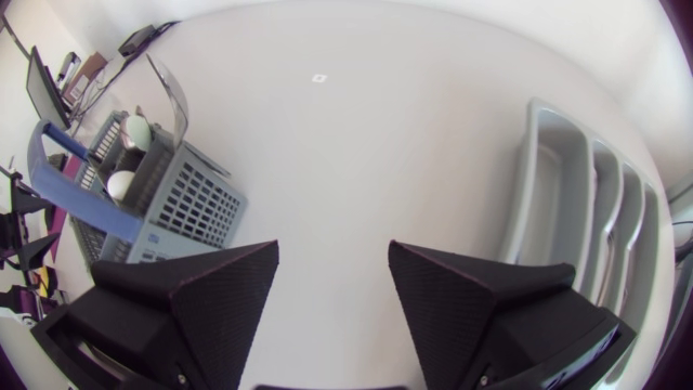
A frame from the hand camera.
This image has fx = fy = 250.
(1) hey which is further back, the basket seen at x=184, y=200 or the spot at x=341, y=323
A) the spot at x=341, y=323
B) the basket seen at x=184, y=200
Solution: A) the spot at x=341, y=323
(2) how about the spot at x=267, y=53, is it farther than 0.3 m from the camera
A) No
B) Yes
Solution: B) Yes
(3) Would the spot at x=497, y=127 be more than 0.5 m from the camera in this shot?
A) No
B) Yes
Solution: A) No
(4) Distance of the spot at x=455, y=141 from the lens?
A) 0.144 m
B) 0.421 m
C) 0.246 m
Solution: C) 0.246 m
